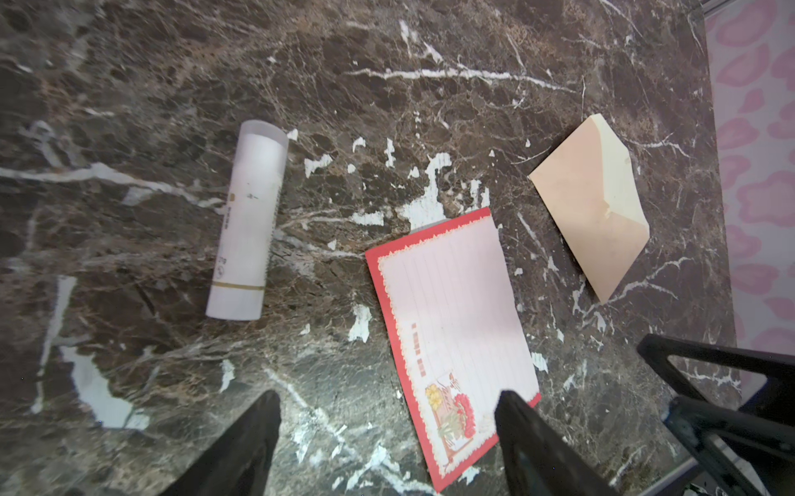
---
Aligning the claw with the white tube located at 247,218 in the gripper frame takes 6.9 cm left and 3.7 cm up.
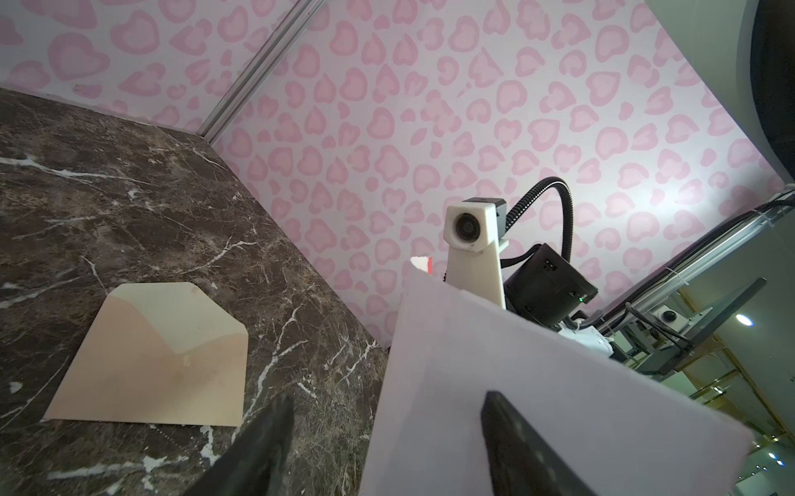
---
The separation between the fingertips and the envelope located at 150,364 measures 31.1 cm.
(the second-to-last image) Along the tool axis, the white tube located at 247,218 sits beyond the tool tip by 7.1 cm.
